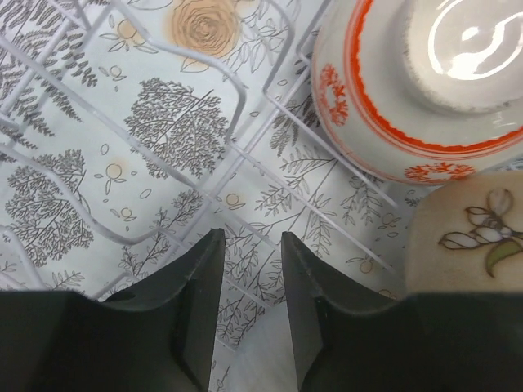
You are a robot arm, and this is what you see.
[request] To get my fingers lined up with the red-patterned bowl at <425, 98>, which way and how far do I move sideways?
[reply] 5.9 cm right
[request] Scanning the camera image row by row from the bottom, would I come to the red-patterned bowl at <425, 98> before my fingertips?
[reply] no
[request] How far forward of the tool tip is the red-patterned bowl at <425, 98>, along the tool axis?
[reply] 1.3 cm
